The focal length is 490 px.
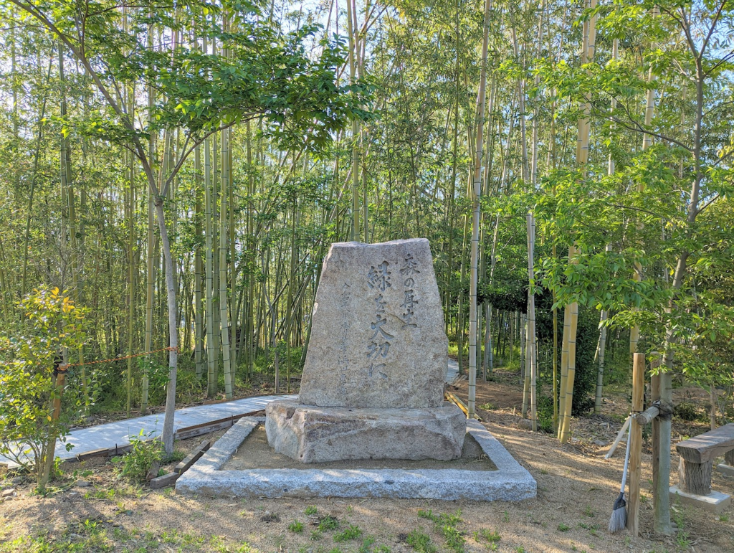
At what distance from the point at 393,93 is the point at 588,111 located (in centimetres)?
301

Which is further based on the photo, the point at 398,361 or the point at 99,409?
the point at 99,409

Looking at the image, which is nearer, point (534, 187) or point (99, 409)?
point (534, 187)

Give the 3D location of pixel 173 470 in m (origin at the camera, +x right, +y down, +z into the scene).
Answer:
(-1.44, 1.44, 3.66)

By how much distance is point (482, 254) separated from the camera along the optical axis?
7.98 meters

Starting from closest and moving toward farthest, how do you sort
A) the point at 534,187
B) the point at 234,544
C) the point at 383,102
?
the point at 234,544 < the point at 534,187 < the point at 383,102

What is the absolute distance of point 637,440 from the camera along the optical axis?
2.83 meters

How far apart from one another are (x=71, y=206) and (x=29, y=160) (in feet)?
2.92

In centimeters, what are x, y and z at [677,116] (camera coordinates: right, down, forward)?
(195, -101, 309)

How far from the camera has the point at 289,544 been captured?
2689 mm

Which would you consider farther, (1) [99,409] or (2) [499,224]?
(2) [499,224]

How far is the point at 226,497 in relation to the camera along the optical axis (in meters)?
3.27

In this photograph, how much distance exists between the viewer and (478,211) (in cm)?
488

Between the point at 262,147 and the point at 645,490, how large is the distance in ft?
26.0

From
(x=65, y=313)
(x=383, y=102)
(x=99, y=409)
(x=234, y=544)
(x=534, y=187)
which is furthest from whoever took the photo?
(x=383, y=102)

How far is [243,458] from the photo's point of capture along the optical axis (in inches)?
153

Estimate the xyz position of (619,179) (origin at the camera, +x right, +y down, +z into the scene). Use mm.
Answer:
(1684, -645, 3273)

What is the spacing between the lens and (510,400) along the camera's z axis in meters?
7.00

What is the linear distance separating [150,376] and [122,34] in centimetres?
282

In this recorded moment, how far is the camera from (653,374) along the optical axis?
2900 millimetres

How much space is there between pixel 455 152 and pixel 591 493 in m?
4.61

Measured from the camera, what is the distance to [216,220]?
6492mm

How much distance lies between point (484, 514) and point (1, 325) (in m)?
4.97
